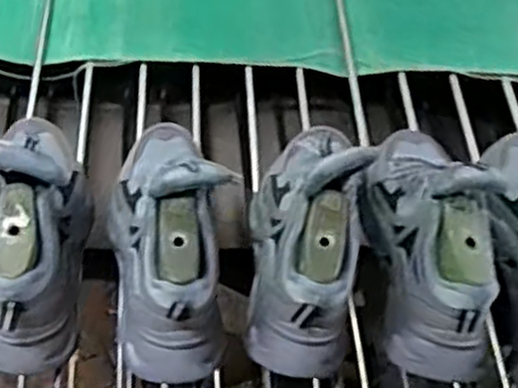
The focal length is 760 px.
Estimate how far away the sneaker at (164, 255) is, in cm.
75.3
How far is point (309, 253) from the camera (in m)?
0.708
